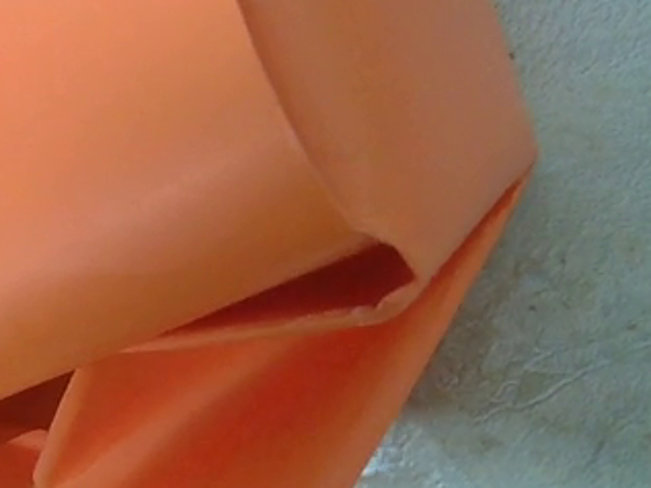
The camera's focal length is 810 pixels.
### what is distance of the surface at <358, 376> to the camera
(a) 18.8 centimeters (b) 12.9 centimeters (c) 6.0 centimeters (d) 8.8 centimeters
d

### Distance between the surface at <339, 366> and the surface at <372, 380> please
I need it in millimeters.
4 millimeters

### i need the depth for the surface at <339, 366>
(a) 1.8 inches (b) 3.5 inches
b

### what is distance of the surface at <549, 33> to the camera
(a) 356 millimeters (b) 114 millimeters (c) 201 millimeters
b

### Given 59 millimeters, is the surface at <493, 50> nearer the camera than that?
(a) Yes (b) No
b

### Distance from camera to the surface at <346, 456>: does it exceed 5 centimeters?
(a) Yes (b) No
a

